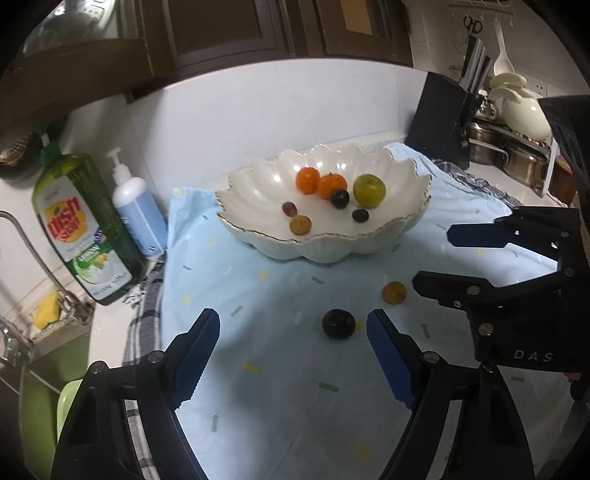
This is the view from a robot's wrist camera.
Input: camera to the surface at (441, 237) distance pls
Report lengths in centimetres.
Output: Its depth is about 25 centimetres.
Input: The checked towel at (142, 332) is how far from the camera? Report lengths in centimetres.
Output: That's 20 centimetres.
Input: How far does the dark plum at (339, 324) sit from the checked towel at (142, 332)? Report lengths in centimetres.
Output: Best guess: 21 centimetres.
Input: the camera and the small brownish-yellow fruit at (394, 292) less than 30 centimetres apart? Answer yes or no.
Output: yes
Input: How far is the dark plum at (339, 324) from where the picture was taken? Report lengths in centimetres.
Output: I'd estimate 17 centimetres.
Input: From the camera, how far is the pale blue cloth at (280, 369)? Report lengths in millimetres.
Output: It's roughly 167 millimetres from the lens.
